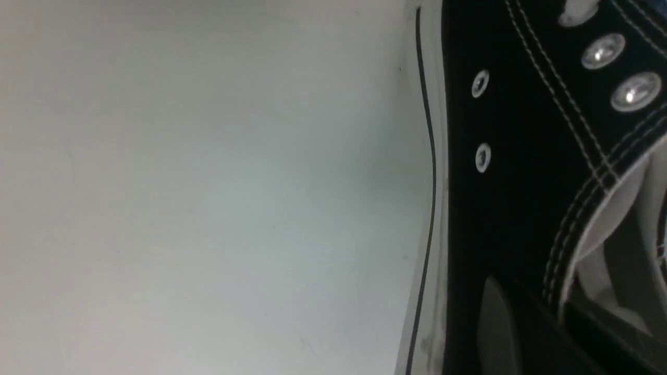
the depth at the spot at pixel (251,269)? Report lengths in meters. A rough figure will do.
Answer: I'd say 0.27 meters.
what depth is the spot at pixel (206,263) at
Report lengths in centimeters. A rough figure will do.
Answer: 26 centimeters.
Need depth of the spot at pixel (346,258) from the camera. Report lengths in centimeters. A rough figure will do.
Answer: I'd estimate 30 centimeters.
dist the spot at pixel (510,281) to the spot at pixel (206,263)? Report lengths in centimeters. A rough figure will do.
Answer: Straight line: 19 centimeters.
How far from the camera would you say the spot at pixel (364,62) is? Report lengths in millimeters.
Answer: Roughly 300 millimeters from the viewpoint.
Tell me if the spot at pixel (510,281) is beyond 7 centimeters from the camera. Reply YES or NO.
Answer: YES
